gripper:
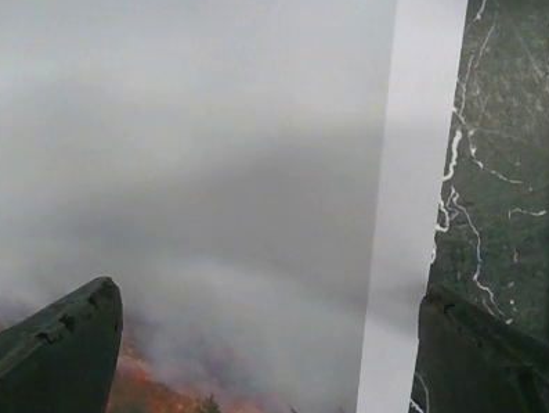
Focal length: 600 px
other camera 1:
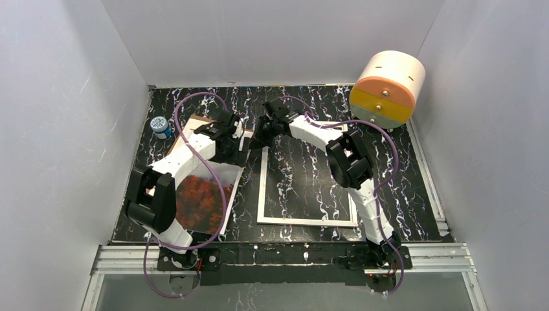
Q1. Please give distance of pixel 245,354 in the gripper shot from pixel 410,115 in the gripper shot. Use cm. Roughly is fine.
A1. Roughly 11 centimeters.

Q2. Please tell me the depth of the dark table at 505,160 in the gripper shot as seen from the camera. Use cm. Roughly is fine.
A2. Somewhere near 20 centimeters.

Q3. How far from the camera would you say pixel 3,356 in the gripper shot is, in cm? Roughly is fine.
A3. Around 9 centimeters.

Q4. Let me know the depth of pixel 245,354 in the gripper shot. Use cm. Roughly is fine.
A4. The depth is 23 centimeters.

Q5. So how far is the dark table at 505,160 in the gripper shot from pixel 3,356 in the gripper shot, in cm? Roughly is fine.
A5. I'd say 17 centimeters.

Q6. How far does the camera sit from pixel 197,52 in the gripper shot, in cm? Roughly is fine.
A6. Approximately 18 centimeters.

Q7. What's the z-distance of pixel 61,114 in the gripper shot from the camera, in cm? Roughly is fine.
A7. Roughly 19 centimeters.

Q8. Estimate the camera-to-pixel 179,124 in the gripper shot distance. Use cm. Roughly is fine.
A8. Somewhere near 19 centimeters.

